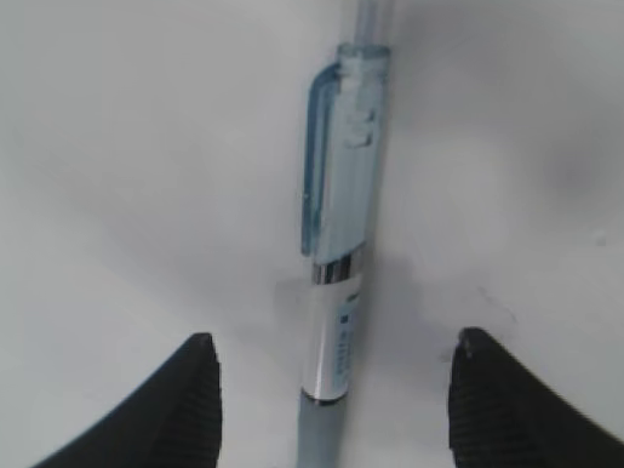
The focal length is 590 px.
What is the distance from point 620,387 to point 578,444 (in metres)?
0.081

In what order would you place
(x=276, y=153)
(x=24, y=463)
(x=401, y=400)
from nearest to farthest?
(x=276, y=153)
(x=401, y=400)
(x=24, y=463)

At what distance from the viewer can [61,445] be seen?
18.5 centimetres

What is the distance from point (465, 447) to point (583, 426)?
3.0 cm

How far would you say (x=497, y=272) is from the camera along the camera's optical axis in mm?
138

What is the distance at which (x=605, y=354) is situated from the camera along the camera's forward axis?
14.3cm

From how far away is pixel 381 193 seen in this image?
135 millimetres

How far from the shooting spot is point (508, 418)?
0.086 metres

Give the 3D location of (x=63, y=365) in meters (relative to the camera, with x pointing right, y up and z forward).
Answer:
(-0.069, -0.037, 0.171)

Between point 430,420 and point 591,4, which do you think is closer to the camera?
point 591,4

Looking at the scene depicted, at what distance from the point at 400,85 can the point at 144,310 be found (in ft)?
0.288

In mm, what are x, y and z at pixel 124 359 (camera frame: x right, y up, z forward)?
(-51, -34, 166)

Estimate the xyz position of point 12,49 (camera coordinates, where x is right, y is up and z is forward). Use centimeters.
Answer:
(-6.6, 4.1, 13.5)

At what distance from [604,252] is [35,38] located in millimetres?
135

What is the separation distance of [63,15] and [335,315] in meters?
0.089

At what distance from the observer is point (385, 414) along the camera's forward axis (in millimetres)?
160

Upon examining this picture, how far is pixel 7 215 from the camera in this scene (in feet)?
0.502

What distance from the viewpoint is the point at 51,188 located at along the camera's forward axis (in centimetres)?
14.8

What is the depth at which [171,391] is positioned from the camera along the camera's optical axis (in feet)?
0.309

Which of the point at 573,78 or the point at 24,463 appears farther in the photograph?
the point at 24,463

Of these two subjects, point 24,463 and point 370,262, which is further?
point 24,463

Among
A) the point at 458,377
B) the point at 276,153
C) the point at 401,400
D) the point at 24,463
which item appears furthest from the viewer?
the point at 24,463

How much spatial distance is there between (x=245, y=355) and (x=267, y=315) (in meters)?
0.014
